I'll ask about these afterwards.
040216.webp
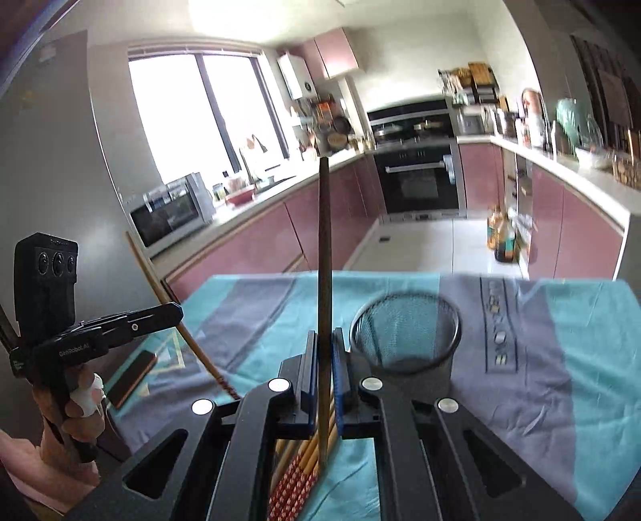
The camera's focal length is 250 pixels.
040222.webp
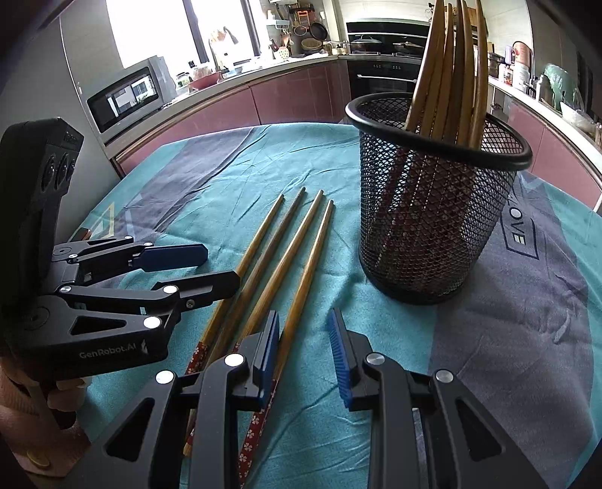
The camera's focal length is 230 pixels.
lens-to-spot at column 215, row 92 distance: 0.70 m
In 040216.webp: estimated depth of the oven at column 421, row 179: 2.06 m
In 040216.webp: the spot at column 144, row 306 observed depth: 0.56 m
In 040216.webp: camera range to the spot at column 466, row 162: 1.74 m
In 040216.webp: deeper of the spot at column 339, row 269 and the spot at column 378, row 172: the spot at column 378, row 172
